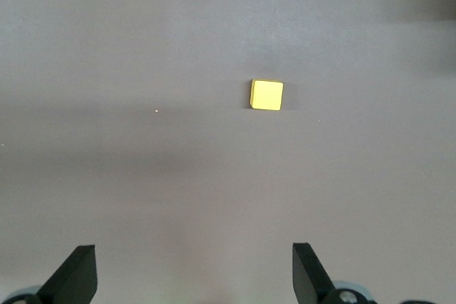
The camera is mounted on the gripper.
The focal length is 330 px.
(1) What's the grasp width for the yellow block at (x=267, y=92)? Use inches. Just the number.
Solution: 2.2
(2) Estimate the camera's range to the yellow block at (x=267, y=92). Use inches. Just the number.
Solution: 23.3
